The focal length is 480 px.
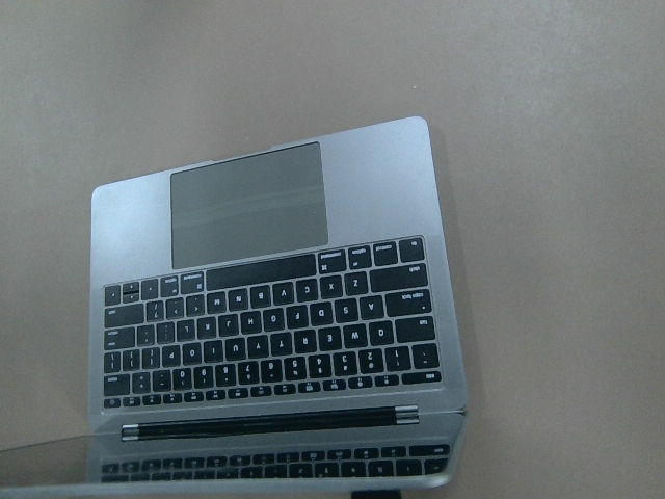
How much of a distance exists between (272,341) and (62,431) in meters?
0.21

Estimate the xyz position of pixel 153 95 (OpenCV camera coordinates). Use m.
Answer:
(-0.168, -0.142, 0.446)

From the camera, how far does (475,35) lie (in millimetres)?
369

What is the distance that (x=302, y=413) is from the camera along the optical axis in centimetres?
34.4

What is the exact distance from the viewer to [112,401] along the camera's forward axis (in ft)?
1.26

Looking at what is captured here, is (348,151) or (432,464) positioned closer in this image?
(432,464)

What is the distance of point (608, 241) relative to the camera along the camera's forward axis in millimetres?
316

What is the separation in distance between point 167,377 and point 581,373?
0.30 metres

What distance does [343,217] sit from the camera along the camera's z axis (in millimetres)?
361

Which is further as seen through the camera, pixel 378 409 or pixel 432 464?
pixel 378 409

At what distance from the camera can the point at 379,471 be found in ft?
0.67

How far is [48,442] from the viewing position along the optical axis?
401 mm

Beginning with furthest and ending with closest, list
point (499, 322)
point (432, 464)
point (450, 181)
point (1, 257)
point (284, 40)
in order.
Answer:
point (1, 257) → point (284, 40) → point (450, 181) → point (499, 322) → point (432, 464)

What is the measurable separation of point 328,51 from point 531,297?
0.834 ft

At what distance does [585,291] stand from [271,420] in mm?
233

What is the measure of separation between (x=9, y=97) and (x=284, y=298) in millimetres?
384

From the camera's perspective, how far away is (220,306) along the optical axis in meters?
0.38

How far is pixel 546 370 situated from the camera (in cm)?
31.2

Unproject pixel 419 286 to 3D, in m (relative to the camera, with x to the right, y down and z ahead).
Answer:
(0.060, 0.027, 0.336)

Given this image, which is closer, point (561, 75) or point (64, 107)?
point (561, 75)

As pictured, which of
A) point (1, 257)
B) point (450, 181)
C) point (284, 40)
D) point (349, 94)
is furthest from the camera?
point (1, 257)

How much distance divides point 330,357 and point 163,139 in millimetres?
248

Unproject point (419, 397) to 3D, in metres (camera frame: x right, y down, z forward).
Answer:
(0.057, 0.100, 0.322)
